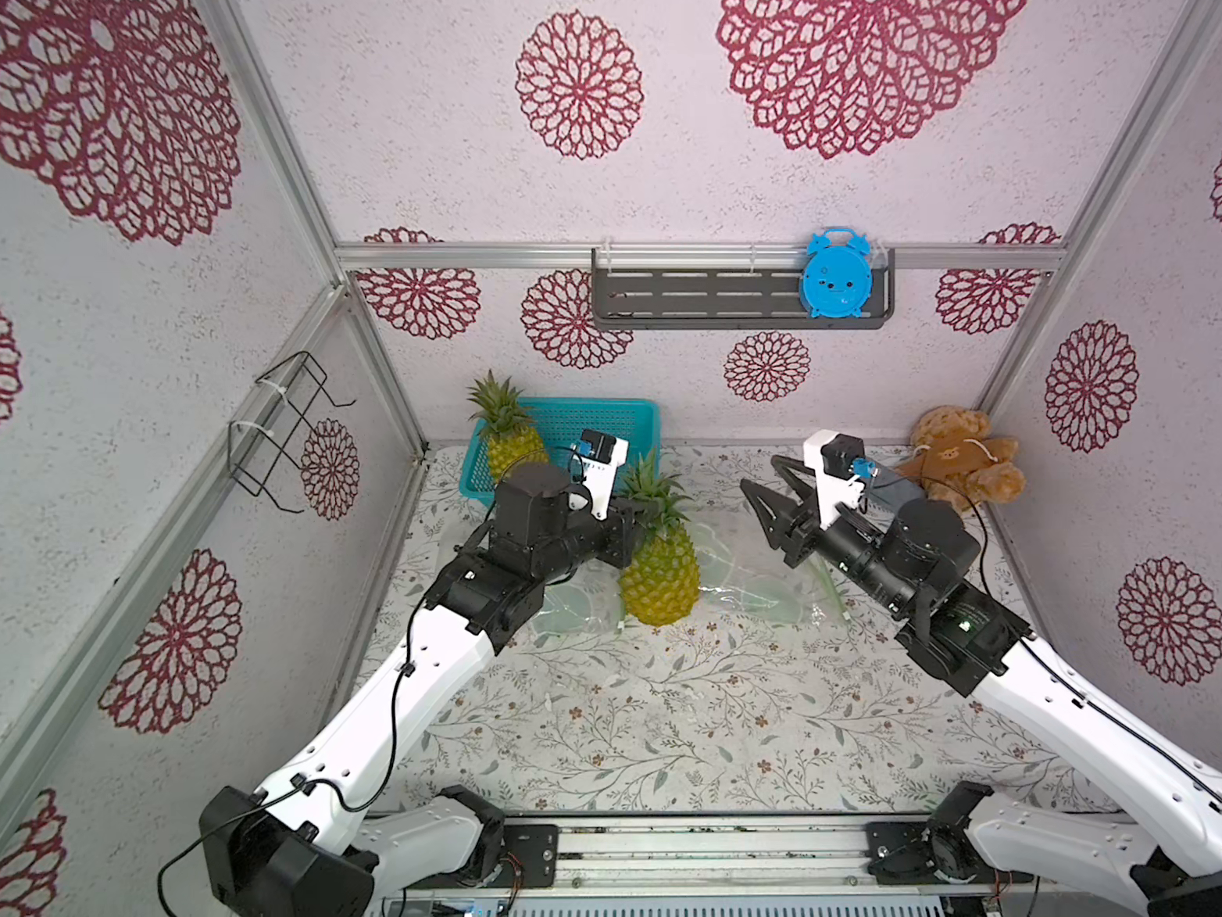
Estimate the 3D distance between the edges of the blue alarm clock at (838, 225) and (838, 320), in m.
0.163
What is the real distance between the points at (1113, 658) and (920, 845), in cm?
42.5
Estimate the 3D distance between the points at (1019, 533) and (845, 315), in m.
0.578
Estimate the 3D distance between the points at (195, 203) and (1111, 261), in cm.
126.3
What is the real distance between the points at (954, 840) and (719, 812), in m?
0.293
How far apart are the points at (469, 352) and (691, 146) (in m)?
0.542
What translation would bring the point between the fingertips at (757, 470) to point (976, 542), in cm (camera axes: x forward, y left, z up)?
-16.1, -15.5, -6.8
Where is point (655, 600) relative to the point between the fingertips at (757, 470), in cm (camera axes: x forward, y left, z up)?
12.4, 11.5, -16.5
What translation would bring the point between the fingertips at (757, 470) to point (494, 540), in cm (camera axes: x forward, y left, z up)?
-9.1, 26.1, -7.1
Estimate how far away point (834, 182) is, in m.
0.882
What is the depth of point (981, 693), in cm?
50.0
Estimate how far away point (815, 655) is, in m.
0.938
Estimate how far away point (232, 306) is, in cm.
75.1
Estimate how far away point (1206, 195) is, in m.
0.725
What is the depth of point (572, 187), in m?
0.881
